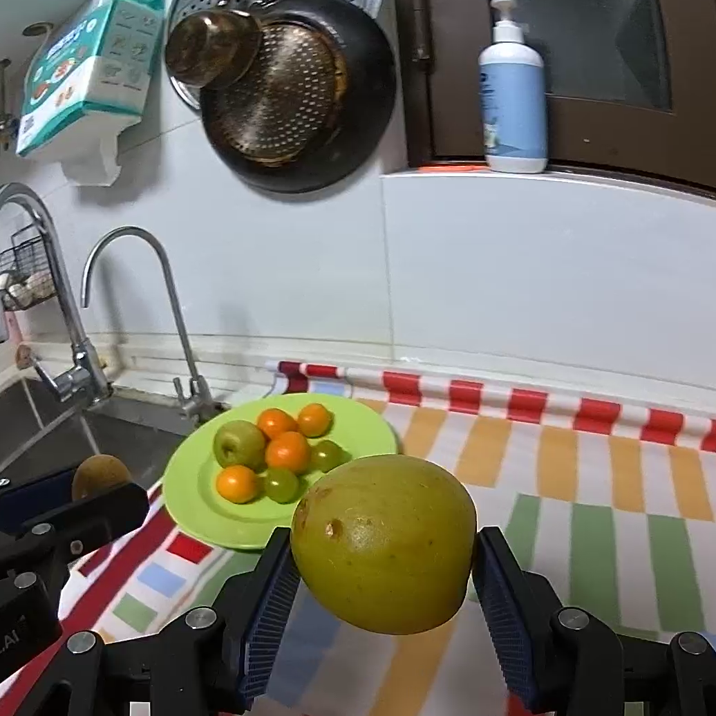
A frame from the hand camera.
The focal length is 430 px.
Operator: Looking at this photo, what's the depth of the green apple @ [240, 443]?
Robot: The camera is separated from the green apple @ [240, 443] by 361 millimeters.
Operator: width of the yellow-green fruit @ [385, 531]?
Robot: A grasp on the yellow-green fruit @ [385, 531] requires a jaw opening of about 44 millimeters.
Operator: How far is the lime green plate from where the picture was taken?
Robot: The photo places the lime green plate at a depth of 329 millimeters.
